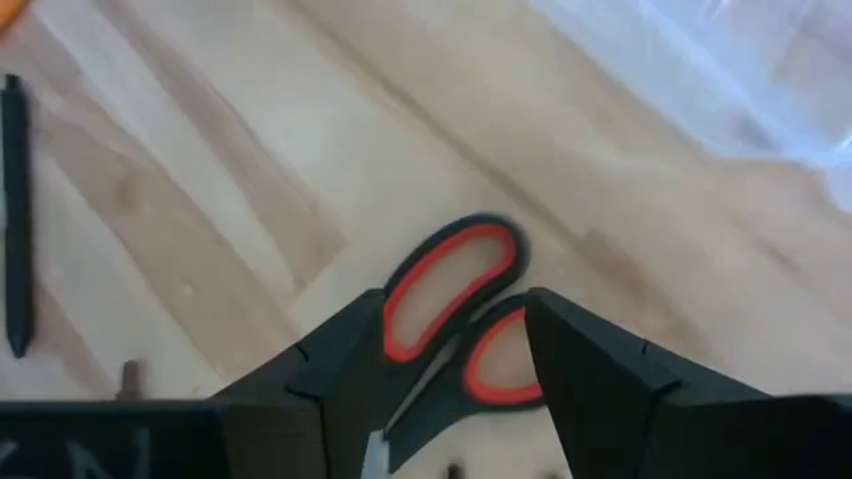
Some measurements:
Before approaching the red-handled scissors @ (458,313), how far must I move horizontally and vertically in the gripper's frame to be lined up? Right: 0.002 m, down: 0.030 m
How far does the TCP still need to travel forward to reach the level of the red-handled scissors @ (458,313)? Roughly 0.051 m
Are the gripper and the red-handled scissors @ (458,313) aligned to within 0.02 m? No
